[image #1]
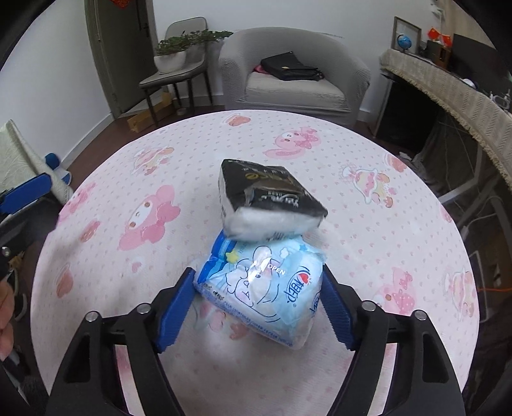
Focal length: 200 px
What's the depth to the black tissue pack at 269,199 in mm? 101 millimetres
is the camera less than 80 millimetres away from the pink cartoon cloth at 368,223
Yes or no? no
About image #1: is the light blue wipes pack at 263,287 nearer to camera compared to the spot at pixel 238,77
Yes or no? yes
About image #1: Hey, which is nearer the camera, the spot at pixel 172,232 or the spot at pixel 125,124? the spot at pixel 172,232
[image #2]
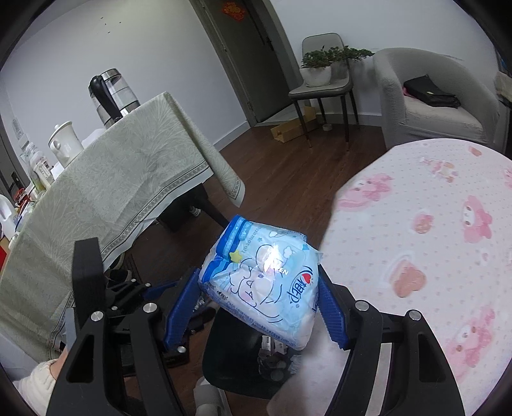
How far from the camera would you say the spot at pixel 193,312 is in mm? 181 millimetres
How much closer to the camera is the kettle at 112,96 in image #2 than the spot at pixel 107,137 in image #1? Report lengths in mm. 973 millimetres
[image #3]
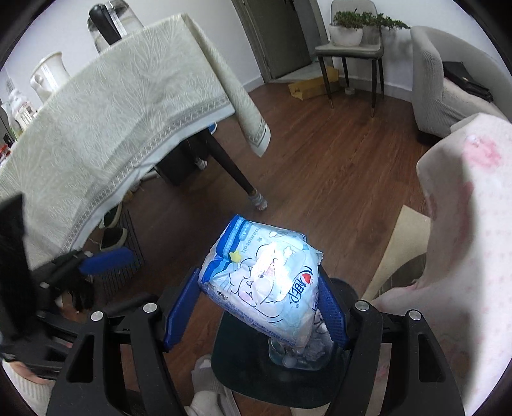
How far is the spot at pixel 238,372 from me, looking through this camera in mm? 297 millimetres
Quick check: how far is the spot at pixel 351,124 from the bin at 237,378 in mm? 1214 millimetres
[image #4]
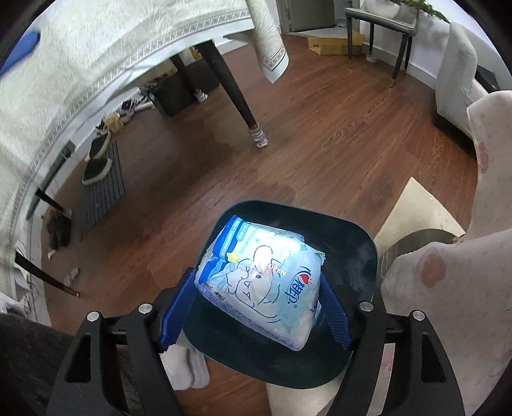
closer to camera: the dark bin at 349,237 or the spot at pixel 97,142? the dark bin at 349,237
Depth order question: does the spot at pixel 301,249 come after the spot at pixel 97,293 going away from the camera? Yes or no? no
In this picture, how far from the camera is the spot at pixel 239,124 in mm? 756 millimetres
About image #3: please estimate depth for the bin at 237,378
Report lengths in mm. 272 millimetres
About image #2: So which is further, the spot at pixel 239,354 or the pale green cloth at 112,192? the spot at pixel 239,354
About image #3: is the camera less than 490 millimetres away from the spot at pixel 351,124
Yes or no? no
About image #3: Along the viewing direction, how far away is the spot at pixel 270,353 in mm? 457 millimetres
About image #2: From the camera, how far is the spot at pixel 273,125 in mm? 1991 millimetres
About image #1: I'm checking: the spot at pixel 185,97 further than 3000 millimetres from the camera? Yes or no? no
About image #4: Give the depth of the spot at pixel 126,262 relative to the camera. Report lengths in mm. 596 millimetres
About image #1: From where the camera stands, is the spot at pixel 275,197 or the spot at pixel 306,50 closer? the spot at pixel 275,197
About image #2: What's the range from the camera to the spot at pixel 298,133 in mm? 1545 millimetres
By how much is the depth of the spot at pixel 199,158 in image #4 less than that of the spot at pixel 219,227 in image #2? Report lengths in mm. 374 millimetres
